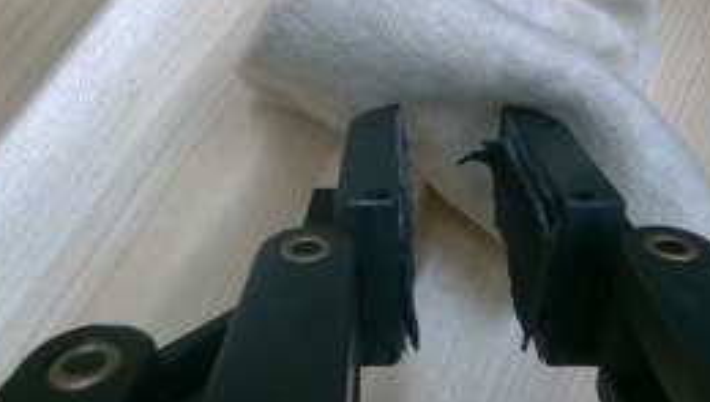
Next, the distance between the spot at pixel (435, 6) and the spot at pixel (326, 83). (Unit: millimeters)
roughly 23 millimeters
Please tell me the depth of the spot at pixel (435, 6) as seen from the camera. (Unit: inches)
roughly 3.5 inches
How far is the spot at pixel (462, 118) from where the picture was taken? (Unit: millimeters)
roughly 99 millimeters
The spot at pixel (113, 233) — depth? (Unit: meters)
roughly 0.124 meters
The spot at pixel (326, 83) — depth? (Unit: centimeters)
roughly 10.1 centimeters
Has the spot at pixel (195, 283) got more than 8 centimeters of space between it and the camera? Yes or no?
yes
